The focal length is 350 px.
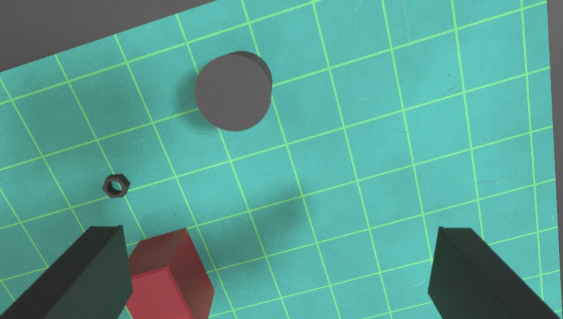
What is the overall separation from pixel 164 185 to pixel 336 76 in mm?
91

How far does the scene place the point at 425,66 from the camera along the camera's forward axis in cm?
14.8

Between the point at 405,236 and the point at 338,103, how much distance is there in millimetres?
75

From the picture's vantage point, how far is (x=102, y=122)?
0.154m

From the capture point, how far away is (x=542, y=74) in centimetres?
15.0

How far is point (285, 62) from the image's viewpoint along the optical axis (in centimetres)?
14.7

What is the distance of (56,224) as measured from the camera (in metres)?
0.169

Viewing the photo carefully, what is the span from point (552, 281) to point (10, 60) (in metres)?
0.276

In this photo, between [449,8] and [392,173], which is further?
[392,173]

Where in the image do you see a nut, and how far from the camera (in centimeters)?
[113,191], 16.2 centimeters

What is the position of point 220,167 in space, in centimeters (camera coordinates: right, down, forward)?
(-2.8, 0.4, 16.1)

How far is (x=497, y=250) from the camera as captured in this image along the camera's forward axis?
17.8cm

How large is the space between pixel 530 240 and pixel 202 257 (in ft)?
0.537

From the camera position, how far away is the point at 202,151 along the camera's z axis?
0.159 metres

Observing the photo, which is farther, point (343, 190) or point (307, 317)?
point (307, 317)

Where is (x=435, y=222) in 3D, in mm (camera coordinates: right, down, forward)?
(75, 31, 172)

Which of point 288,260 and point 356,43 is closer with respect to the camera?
point 356,43

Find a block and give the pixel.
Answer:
(168,279)

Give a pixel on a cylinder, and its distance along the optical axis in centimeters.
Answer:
[234,91], 11.5 centimeters

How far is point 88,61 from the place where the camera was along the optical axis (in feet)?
0.477
